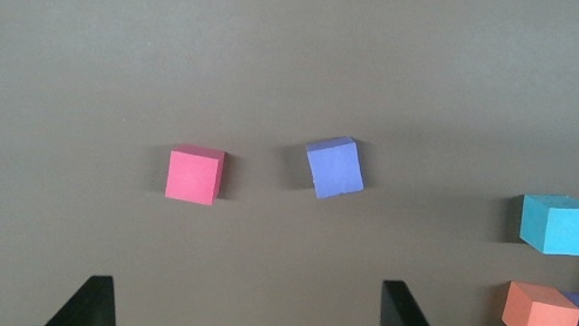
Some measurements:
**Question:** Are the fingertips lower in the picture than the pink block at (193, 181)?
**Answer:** yes

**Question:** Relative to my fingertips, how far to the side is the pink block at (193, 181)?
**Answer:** left 92 mm

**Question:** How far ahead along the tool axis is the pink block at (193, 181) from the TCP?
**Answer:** 392 mm

